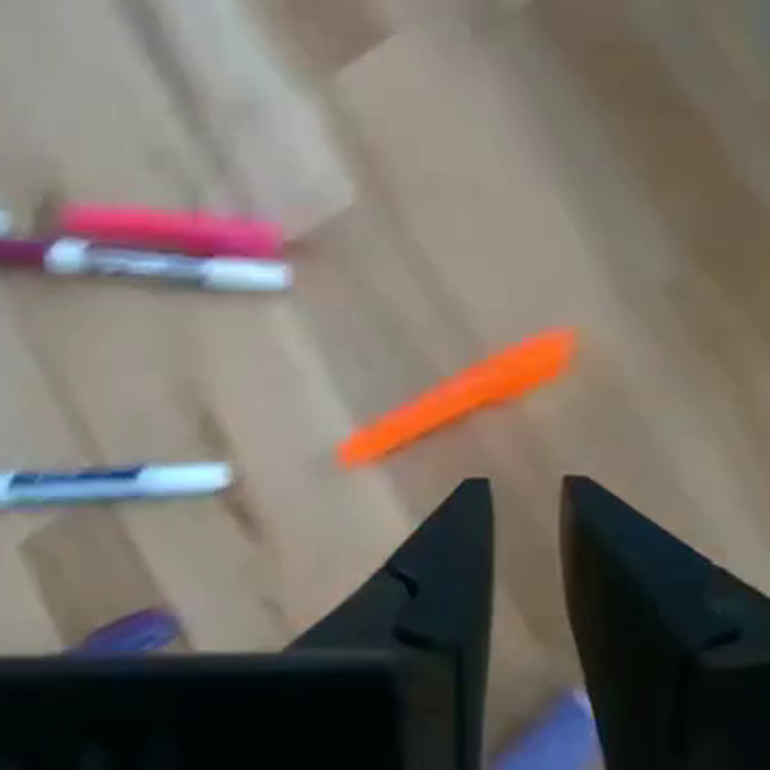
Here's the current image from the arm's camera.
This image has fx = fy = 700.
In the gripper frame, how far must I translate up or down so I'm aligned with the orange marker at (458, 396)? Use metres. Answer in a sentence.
The gripper's vertical error to the orange marker at (458, 396), expressed in its own frame, is 0.030 meters down.

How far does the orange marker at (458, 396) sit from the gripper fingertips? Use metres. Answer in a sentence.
From the end effector fingertips to the orange marker at (458, 396) it is 0.128 meters.

